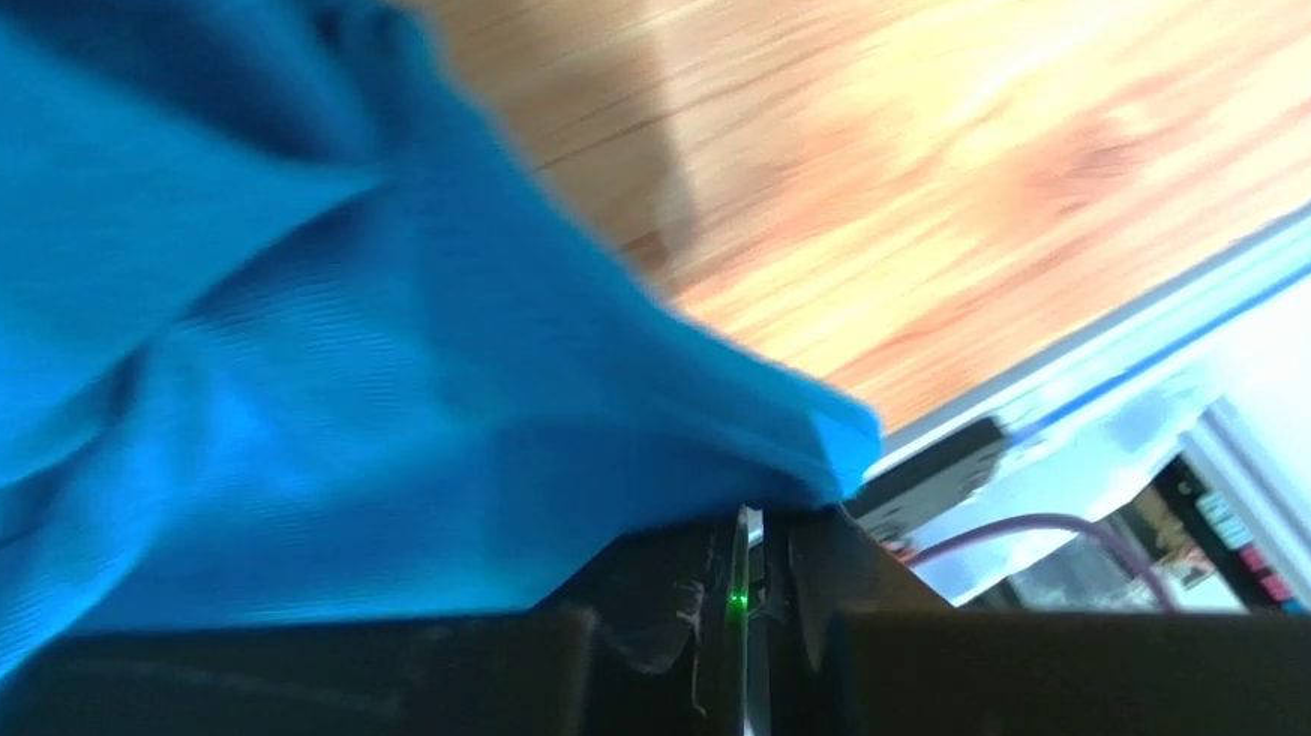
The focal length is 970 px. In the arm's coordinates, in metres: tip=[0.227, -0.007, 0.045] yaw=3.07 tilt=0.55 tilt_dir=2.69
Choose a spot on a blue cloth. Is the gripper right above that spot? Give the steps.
Blue cloth: pixel (249, 376)
Going straight down, the gripper lands at: (660, 294)
Error right in the image ~ -0.053 m
Error up in the image ~ 0.041 m (measured in the arm's xy plane; from this camera angle, the point appears below the landing spot)
Image right, in the arm's axes = (cos(yaw), sin(yaw)) = (cos(3.07), sin(3.07)) = (-0.997, 0.072)
Image up, in the arm's axes = (-sin(yaw), cos(yaw)) = (-0.072, -0.997)
Move = error right * image right + error up * image up = -0.053 * (-0.997, 0.072) + 0.041 * (-0.072, -0.997) = (0.050, -0.045) m
Goal = tip + move = (0.227, -0.007) + (0.050, -0.045) = (0.277, -0.052) m
Distance to move = sqrt(0.050**2 + (-0.045)**2) = 0.067 m
Lined up (within 0.02 m)? 0.067 >= 0.02, so no
